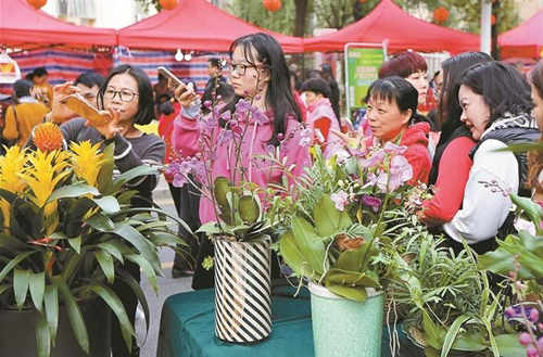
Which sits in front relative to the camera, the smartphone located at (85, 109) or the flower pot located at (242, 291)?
The flower pot.
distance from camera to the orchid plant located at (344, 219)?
7.8 feet.
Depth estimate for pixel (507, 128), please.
9.8 feet.
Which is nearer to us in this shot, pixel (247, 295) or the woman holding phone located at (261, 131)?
Pixel (247, 295).
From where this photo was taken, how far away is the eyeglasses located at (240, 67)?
10.5 feet.
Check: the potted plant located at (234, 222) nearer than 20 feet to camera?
Yep.
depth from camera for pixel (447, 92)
11.2 feet.
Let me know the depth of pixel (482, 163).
9.6 feet.
